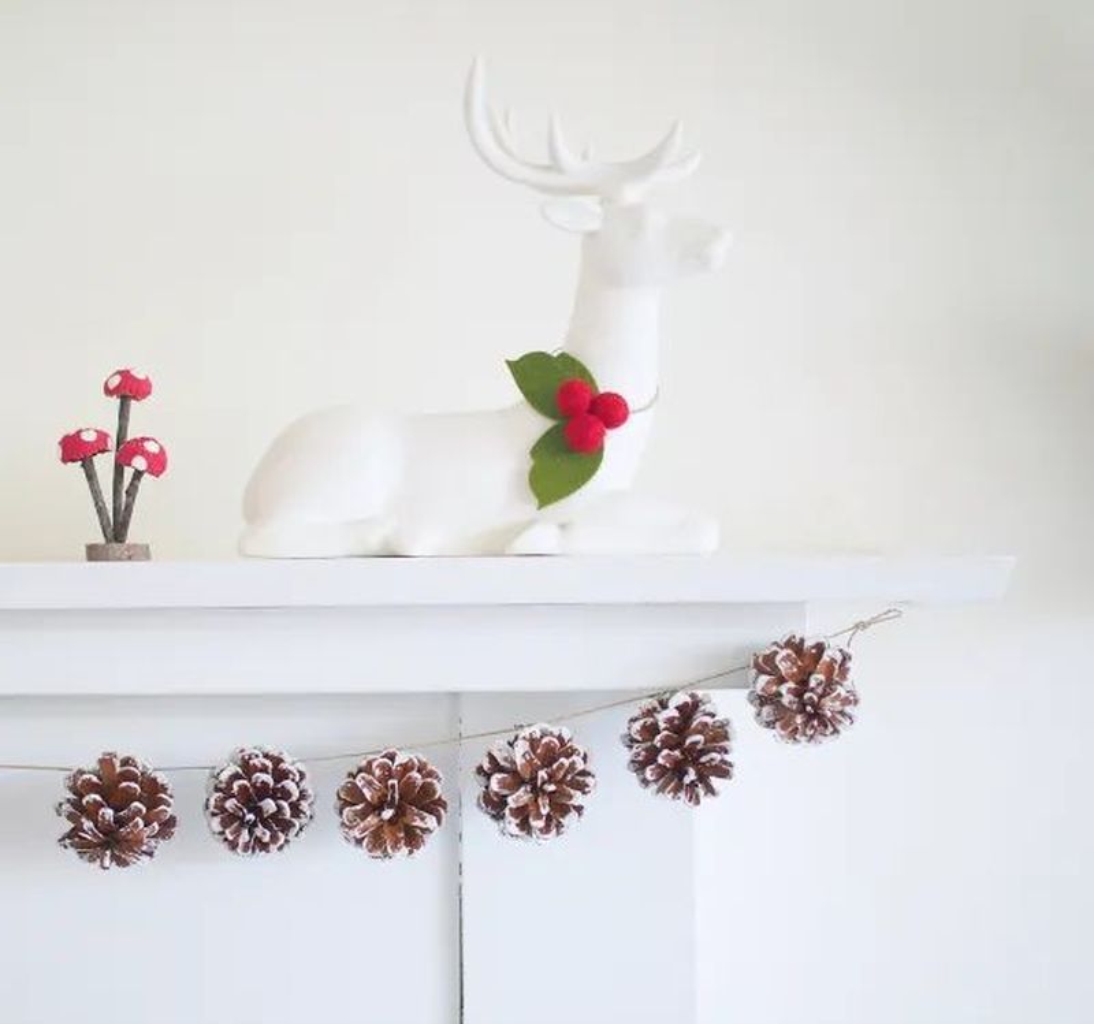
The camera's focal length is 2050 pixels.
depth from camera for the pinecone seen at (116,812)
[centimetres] About 104.1 cm.
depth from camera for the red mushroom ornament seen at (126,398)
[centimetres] About 118.5 cm.
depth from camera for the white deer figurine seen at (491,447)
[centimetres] About 109.4 cm.
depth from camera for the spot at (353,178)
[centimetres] About 137.8 cm.
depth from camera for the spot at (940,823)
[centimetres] About 135.4 cm.
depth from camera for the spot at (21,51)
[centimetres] About 138.0 cm.
